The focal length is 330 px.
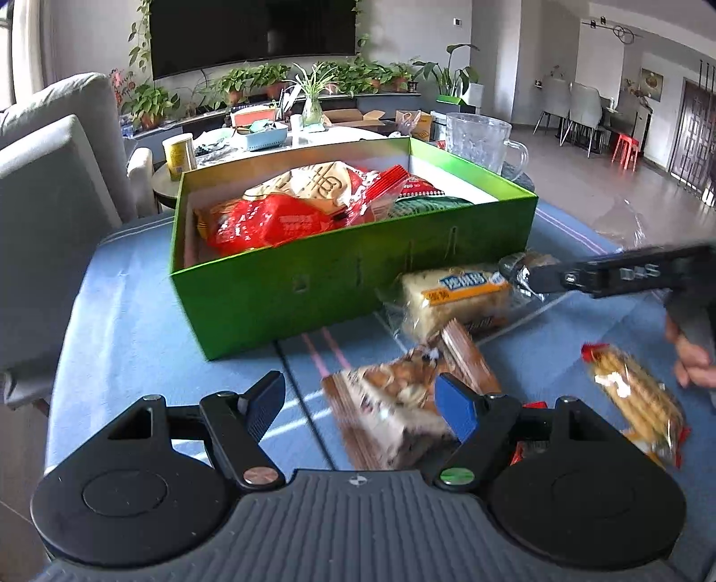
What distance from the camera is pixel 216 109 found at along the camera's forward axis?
183.6 cm

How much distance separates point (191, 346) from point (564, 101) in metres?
4.421

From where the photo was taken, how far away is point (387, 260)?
20.7 centimetres

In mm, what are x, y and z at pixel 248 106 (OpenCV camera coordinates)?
(-715, -1261, 1849)

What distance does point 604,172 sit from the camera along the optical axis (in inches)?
102.16

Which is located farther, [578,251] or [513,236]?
[578,251]

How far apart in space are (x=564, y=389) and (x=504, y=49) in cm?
444.5

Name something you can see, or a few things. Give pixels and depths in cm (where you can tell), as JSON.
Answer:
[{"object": "grey sofa", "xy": [49, 179]}, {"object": "biscuit pack", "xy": [640, 399]}, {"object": "green box", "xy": [340, 273], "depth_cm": 19.9}, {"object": "brown nut pack", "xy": [403, 403], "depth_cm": 15.1}, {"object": "blue cloth", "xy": [134, 340], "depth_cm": 20.1}, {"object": "blue label", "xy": [463, 281], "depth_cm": 19.9}]

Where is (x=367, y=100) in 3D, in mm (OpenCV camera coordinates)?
(73, -1519, 2239)

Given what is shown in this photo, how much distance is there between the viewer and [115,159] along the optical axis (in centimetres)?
41.1

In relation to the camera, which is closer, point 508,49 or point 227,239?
point 227,239

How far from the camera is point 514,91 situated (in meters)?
3.183

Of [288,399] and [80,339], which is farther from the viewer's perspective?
[80,339]

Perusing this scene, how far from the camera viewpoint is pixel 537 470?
0.056 metres

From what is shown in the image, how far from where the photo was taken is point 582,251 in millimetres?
292

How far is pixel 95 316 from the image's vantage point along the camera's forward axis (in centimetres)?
21.9

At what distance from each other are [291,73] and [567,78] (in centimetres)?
414.3

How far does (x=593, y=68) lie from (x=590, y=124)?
171.8 cm
